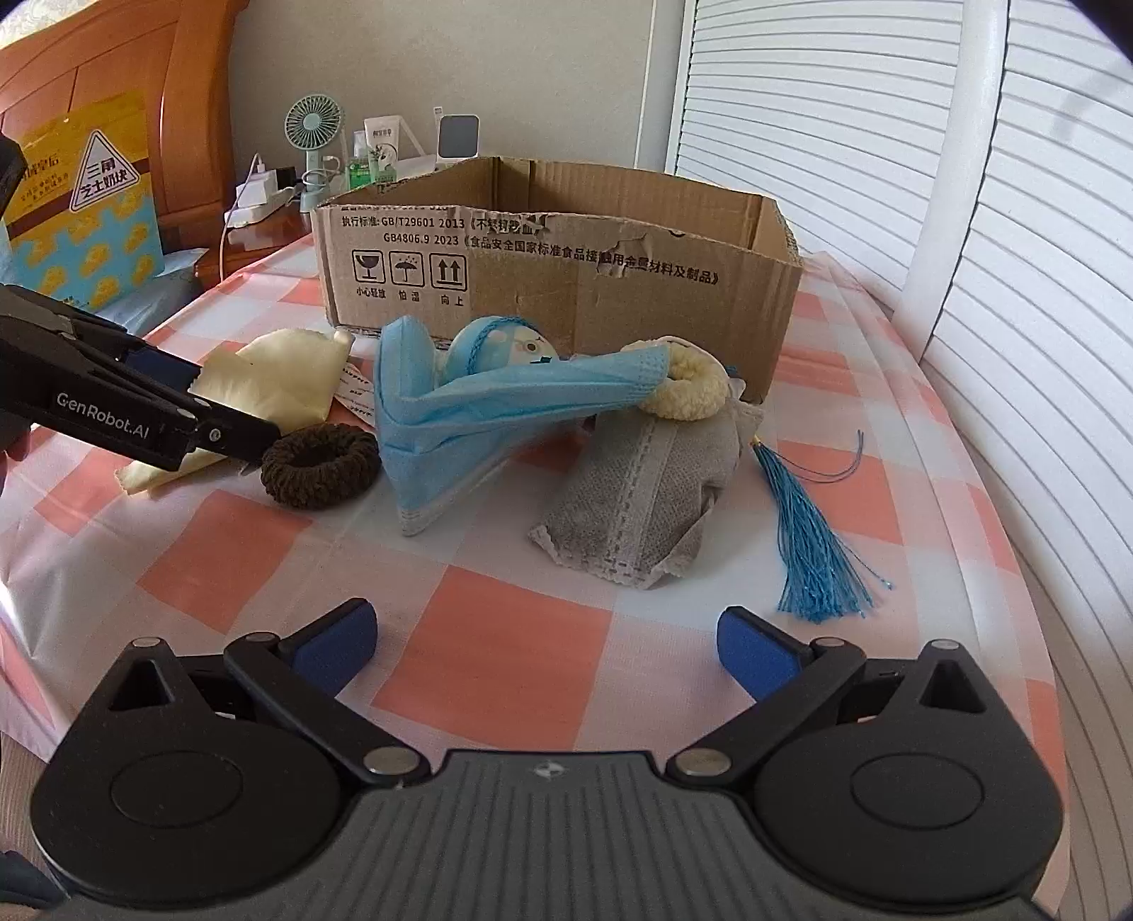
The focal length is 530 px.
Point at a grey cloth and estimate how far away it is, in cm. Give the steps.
Location: (627, 516)
Edges: (584, 451), (710, 510)
Apparent size = √((710 - 584)² + (510 - 451)²) = 139 px
Actual size ≈ 4.8 cm
Distance = focal length · actual size / apparent size = 530 · 4.8 / 139 = 18.3 cm
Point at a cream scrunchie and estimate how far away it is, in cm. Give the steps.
Location: (694, 391)
Edges: (666, 336), (692, 420)
Apparent size = √((692 - 666)² + (420 - 336)²) = 88 px
Actual size ≈ 3.2 cm
Distance = focal length · actual size / apparent size = 530 · 3.2 / 88 = 19.3 cm
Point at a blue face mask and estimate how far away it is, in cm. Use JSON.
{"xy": [442, 439], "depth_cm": 15.3}
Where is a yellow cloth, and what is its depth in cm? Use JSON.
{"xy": [281, 378], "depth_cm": 21.9}
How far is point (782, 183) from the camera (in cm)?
57.3
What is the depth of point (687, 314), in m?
0.221
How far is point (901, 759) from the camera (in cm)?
4.8
